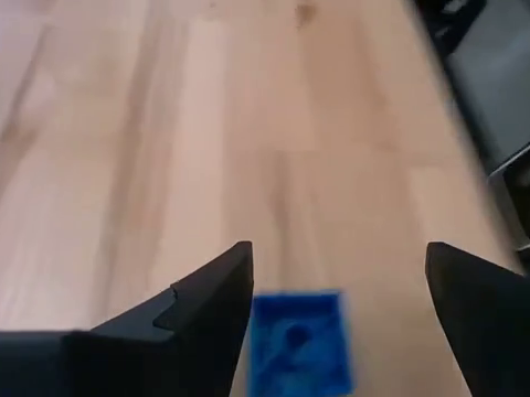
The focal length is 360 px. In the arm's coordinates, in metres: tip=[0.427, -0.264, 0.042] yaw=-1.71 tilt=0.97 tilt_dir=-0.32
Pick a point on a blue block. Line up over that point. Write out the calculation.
Blue block: at (297, 342)
Where the gripper would land: (307, 303)
Gap right in the image ≈ -0.003 m
Gap up in the image ≈ -0.015 m
Image right, in the arm's axes = (cos(yaw), sin(yaw)) = (cos(-1.71), sin(-1.71)) = (-0.139, -0.990)
Image up, in the arm's axes = (-sin(yaw), cos(yaw)) = (0.990, -0.139)
Move = gap right × image right + gap up × image up = -0.003 × (-0.139, -0.990) + (-0.015) × (0.990, -0.139) = (-0.014, 0.005) m
Target = tip + move = (0.427, -0.264) + (-0.014, 0.005) = (0.413, -0.259) m
Distance to move = √((-0.014)² + 0.005²) = 0.015 m
Lined up to begin with (within 0.02 m)? 0.015 < 0.02, so yes
